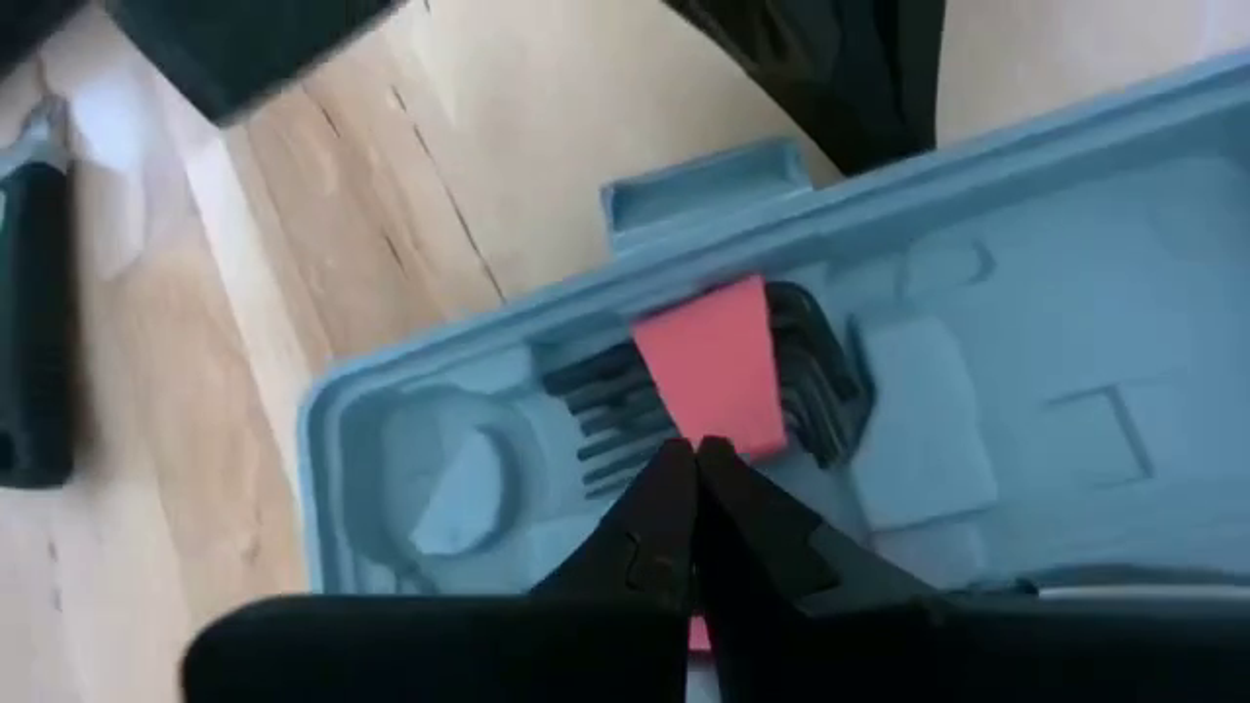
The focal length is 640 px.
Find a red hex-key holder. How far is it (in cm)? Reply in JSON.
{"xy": [727, 401], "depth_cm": 11.0}
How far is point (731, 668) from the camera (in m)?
0.079
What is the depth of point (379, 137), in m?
0.183
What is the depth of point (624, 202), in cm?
12.6
